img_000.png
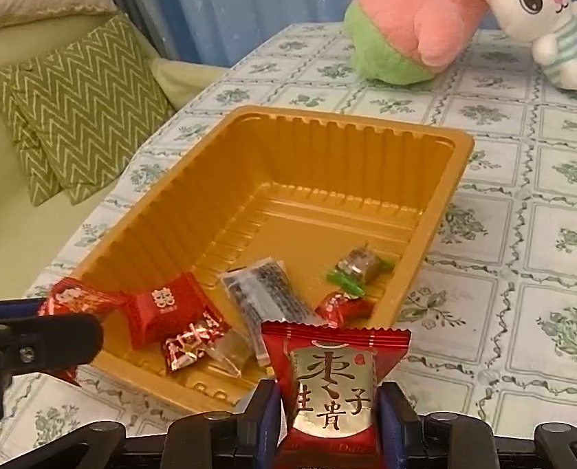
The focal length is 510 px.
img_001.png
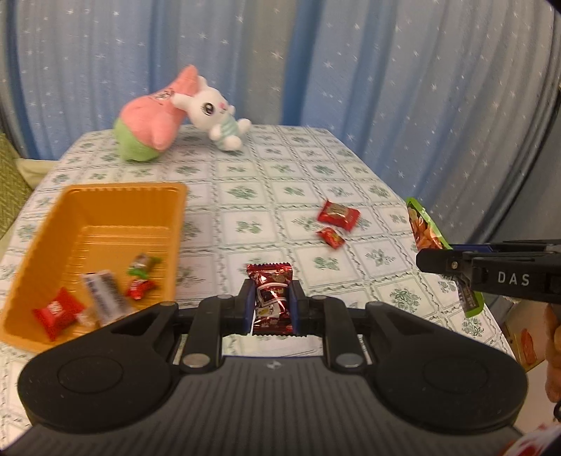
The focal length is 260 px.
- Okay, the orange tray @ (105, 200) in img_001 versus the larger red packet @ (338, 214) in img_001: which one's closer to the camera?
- the orange tray
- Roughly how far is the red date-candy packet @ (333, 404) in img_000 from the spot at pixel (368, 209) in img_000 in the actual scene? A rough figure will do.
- around 307 millimeters
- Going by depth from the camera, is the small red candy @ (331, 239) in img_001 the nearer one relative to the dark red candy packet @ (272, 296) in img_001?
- no
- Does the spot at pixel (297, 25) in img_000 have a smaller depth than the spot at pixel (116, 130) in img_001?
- no
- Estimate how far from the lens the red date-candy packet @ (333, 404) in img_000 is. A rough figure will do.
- around 125 millimeters
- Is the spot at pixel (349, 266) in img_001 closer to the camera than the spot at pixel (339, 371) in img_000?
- no
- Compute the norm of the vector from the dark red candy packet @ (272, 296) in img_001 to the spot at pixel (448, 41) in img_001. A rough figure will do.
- around 979 millimeters
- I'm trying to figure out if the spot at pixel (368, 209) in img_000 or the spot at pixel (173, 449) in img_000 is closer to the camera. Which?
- the spot at pixel (173, 449) in img_000
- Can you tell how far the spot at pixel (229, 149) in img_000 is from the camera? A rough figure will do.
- around 440 millimeters
